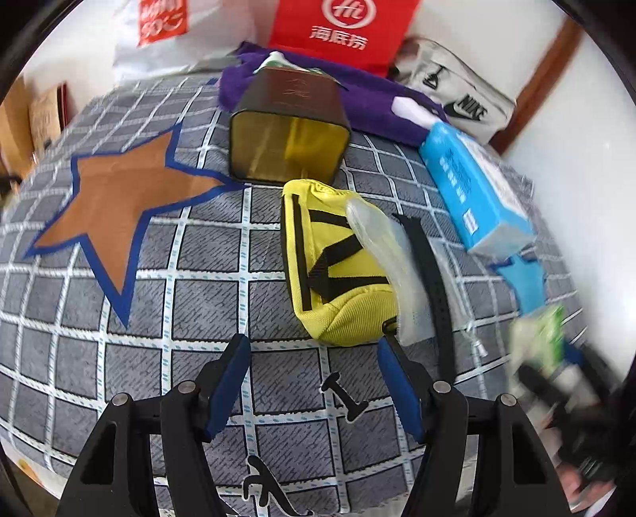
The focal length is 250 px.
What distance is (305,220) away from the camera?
0.471ft

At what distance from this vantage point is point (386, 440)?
0.112m

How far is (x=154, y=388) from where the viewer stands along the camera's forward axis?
0.095 meters

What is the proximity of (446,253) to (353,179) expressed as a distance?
0.104 m

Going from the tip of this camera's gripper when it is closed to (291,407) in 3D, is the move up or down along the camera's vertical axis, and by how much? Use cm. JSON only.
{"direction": "down", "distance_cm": 3.1}

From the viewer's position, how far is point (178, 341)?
109 millimetres

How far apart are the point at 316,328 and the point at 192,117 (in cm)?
24.3

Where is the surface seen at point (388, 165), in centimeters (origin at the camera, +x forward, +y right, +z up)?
(23.2, 7.8, 11.8)

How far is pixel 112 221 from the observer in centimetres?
12.4

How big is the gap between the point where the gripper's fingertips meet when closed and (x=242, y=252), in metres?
0.066

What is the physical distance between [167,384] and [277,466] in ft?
0.224

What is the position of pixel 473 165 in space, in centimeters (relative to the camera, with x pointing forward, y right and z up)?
(18.7, 15.8, 11.0)

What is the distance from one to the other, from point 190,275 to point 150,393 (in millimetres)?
70

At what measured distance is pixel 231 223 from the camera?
150mm

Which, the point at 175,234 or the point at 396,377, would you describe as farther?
the point at 175,234

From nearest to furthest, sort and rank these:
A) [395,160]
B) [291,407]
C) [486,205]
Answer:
1. [291,407]
2. [486,205]
3. [395,160]

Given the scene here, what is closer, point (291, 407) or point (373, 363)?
point (291, 407)

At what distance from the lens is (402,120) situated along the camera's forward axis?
0.757ft

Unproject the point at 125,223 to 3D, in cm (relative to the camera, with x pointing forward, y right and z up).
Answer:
(12.6, -12.8, 3.6)

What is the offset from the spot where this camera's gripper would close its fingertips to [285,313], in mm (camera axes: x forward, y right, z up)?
(1, -15, 14)

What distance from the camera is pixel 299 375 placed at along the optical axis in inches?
4.70

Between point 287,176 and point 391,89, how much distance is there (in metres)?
0.361

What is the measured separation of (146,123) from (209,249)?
0.192 metres

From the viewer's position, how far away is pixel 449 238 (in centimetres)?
20.6

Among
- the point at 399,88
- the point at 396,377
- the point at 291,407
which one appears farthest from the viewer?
the point at 399,88

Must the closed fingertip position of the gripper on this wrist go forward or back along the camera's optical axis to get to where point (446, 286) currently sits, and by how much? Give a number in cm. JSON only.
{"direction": "forward", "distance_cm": 4.3}
